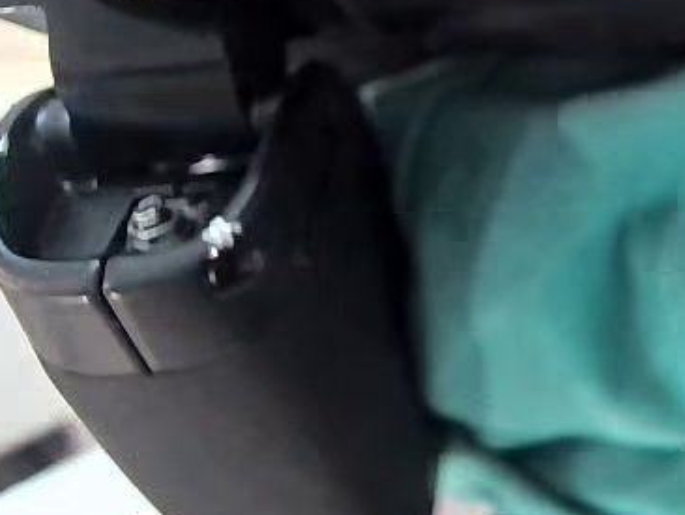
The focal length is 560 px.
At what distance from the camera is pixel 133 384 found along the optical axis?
6.8 centimetres

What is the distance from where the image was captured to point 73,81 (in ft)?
0.215

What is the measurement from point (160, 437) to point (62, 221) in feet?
0.089

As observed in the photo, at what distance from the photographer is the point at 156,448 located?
0.249ft

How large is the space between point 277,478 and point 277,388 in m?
0.015

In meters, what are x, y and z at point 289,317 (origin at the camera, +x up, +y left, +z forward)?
(-0.006, 0.005, 0.064)

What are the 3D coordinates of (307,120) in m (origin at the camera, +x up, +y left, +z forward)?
(0.015, 0.004, 0.064)

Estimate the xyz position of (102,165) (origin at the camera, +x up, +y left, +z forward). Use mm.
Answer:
(11, 27, 70)

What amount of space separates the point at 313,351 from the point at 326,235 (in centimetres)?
1.3

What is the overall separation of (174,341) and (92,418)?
0.023 meters

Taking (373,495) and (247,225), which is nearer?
(247,225)

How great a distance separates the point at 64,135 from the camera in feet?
0.229

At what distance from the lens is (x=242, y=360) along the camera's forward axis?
6.4 cm

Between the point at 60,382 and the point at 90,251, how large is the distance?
1.8 centimetres

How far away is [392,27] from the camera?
0.063m

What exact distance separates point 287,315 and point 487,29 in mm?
39

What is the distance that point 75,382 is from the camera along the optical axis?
74mm

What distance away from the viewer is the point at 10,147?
0.071 metres

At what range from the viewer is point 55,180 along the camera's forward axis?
0.235 ft
